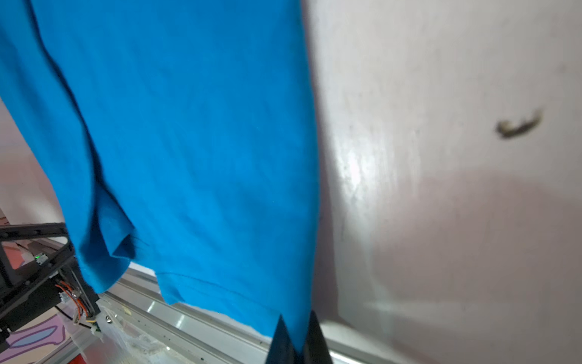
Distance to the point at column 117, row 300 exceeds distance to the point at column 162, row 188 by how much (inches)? 6.2 inches
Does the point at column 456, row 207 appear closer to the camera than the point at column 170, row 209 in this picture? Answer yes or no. Yes
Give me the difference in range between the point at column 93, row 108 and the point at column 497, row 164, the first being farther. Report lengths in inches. 2.5 inches
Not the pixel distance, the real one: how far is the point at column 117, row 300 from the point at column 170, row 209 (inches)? 8.8 inches
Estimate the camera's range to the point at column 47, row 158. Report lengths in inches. 6.3 inches
